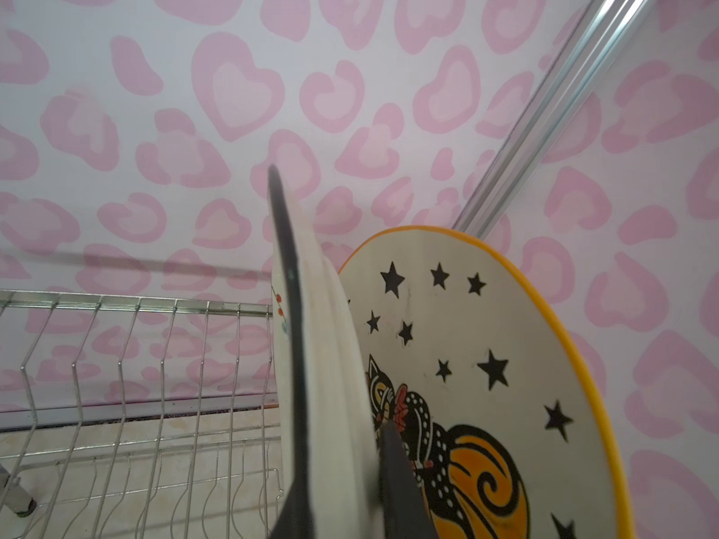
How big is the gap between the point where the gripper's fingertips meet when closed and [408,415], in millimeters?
80

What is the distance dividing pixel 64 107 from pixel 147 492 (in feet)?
1.323

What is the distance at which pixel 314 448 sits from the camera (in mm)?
82

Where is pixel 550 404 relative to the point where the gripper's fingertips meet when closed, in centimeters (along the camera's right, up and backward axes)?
(7.0, 0.7, -1.2)

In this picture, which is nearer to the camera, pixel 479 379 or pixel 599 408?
pixel 599 408

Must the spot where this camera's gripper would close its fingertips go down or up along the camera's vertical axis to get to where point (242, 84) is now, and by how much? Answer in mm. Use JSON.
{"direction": "up", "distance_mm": 198}

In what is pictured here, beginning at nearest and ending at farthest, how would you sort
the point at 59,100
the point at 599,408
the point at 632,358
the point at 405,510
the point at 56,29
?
the point at 405,510
the point at 599,408
the point at 56,29
the point at 59,100
the point at 632,358

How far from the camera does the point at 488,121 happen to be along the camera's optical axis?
0.335m

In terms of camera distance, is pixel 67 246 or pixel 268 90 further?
pixel 67 246

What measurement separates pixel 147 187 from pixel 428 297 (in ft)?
0.927

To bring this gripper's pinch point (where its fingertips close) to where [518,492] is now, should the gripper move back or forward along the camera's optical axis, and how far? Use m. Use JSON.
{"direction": "forward", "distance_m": 0.020}

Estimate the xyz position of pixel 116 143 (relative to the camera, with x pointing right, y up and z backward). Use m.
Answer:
(-0.210, 0.102, -0.254)

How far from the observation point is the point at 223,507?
0.411m

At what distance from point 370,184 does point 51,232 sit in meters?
0.321

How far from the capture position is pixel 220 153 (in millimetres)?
283

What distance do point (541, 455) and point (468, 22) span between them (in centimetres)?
31.3

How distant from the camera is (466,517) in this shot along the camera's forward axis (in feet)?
0.428

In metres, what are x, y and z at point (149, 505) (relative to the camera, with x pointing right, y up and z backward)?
(-0.275, -0.290, -0.383)

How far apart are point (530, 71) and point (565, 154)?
8.7cm

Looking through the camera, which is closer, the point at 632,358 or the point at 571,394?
the point at 571,394

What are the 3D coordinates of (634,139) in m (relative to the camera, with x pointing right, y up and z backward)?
(0.243, 0.108, -0.275)

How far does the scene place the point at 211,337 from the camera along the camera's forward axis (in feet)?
1.419

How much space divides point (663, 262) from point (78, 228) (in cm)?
52.6

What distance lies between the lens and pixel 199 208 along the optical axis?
0.309m

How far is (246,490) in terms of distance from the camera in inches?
17.05

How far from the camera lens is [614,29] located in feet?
0.907

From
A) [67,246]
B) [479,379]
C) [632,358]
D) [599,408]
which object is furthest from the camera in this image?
[67,246]
